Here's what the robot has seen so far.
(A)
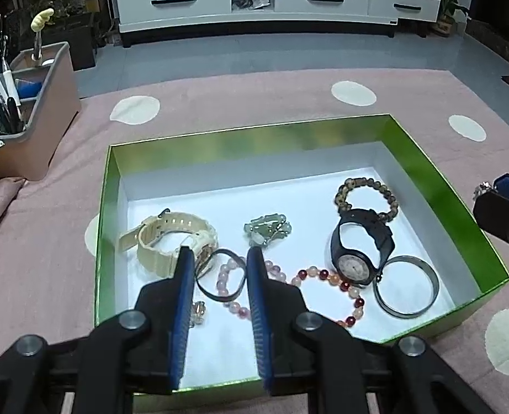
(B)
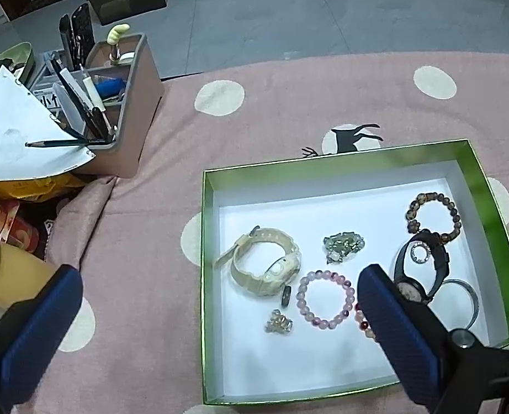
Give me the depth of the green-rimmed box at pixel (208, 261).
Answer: 287 mm
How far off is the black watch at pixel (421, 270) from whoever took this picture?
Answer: 316 mm
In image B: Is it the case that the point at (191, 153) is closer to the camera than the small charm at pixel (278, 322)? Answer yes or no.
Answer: no
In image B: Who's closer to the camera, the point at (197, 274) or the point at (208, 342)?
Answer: the point at (208, 342)
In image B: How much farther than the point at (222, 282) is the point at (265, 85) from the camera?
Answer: 125 mm
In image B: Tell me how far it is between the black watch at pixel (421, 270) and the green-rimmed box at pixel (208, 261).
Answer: 213 mm
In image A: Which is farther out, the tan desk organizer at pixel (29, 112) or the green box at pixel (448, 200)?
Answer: the tan desk organizer
